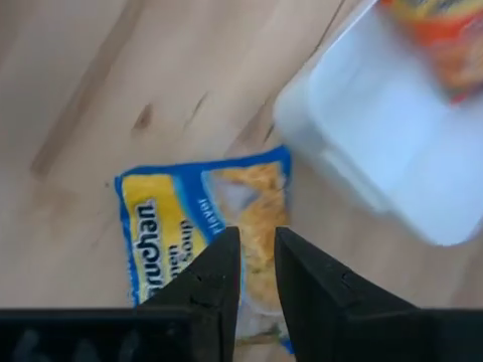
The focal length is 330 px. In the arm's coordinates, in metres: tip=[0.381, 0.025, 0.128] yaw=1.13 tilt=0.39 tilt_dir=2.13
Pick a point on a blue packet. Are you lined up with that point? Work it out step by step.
Blue packet: at (204, 231)
Spot straight below the gripper: (210, 210)
Gap right in the picture ≈ -0.003 m
Gap up in the picture ≈ -0.014 m
Picture right, in the arm's axes = (cos(yaw), sin(yaw)) = (cos(1.13), sin(1.13)) = (0.427, 0.904)
Picture up, in the arm's axes = (-sin(yaw), cos(yaw)) = (-0.904, 0.427)
Move = gap right · picture right + gap up · picture up = -0.003 · (0.427, 0.904) + (-0.014) · (-0.904, 0.427) = (0.011, -0.009) m
Goal = tip + move = (0.381, 0.025) + (0.011, -0.009) = (0.392, 0.016) m
Distance to move = √(0.011² + (-0.009)²) = 0.014 m
Lined up (within 0.02 m)? 0.014 < 0.02, so yes
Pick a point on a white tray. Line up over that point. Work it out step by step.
White tray: at (417, 151)
Spot straight below the gripper: (210, 210)
Gap right in the picture ≈ 0.176 m
Gap up in the picture ≈ 0.042 m
Picture right, in the arm's axes = (cos(yaw), sin(yaw)) = (cos(1.13), sin(1.13)) = (0.427, 0.904)
Picture up, in the arm's axes = (-sin(yaw), cos(yaw)) = (-0.904, 0.427)
Move = gap right · picture right + gap up · picture up = 0.176 · (0.427, 0.904) + 0.042 · (-0.904, 0.427) = (0.037, 0.177) m
Goal = tip + move = (0.381, 0.025) + (0.037, 0.177) = (0.418, 0.202) m
Distance to move = √(0.037² + 0.177²) = 0.181 m
Lined up before moving (within 0.02 m)? 0.181 ≥ 0.02, so no
